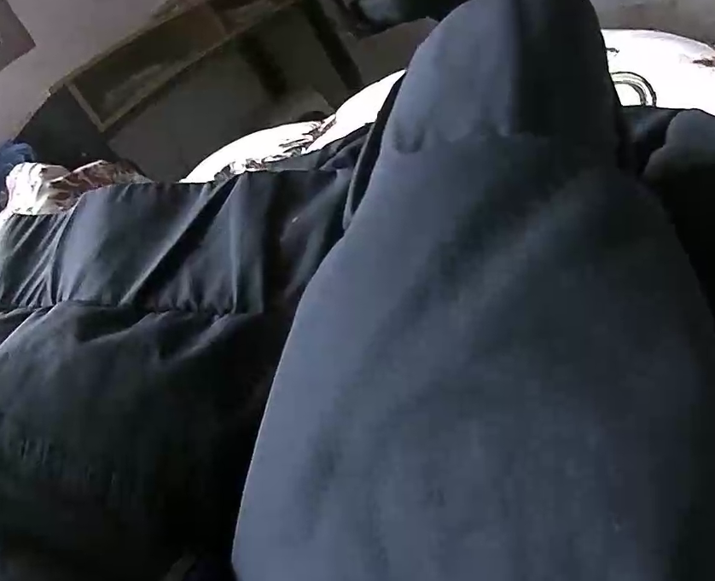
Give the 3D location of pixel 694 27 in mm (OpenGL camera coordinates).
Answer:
(1008, 932, -1294)

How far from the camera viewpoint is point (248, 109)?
185.9 centimetres

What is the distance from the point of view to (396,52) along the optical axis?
1.77 m

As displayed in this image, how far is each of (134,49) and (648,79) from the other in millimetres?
1175

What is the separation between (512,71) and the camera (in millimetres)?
84

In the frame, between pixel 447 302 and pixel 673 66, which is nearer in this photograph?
pixel 447 302

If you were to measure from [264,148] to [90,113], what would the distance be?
702 mm

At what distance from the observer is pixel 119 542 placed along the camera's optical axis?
0.311ft

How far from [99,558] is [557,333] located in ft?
0.33

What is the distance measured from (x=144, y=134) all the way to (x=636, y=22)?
1.54 m

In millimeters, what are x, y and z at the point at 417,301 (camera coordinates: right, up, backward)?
(9, -2, -77)

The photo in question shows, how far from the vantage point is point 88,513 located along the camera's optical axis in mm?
95

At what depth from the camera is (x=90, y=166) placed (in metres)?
0.79

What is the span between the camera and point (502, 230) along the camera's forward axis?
7.5cm

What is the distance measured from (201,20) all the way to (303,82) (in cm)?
73.2

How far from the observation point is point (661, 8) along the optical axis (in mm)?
1306

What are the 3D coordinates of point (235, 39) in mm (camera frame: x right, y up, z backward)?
(-361, 710, -1325)

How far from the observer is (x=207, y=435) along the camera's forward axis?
106 mm

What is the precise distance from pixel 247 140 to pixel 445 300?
46.1 centimetres
